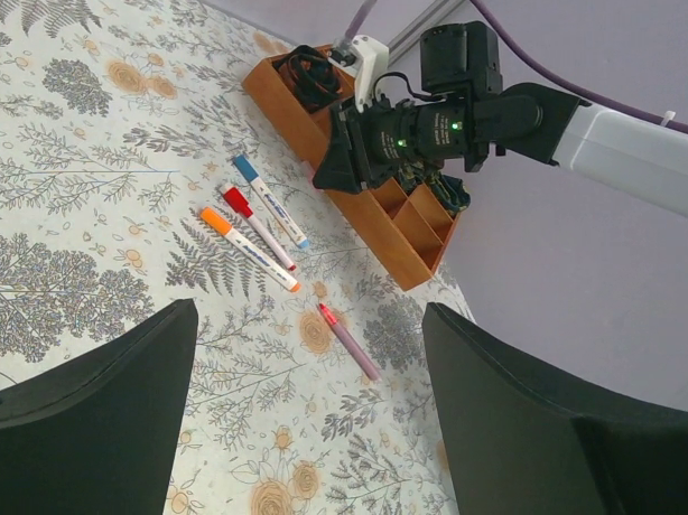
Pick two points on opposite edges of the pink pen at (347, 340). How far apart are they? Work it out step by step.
Actual size ~ 10.3 cm
Opposite edges: (319, 304), (377, 379)
Apparent size = sqrt((377 - 319)**2 + (379 - 304)**2) = 95 px
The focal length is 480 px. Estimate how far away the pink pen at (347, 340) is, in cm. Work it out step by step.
Distance = focal length * actual size / apparent size = 480 * 10.3 / 95 = 52.0 cm
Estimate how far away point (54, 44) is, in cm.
42.8
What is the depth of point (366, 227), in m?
0.629
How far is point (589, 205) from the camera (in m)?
0.731
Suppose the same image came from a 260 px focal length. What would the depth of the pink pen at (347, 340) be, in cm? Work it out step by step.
Distance = focal length * actual size / apparent size = 260 * 10.3 / 95 = 28.2 cm
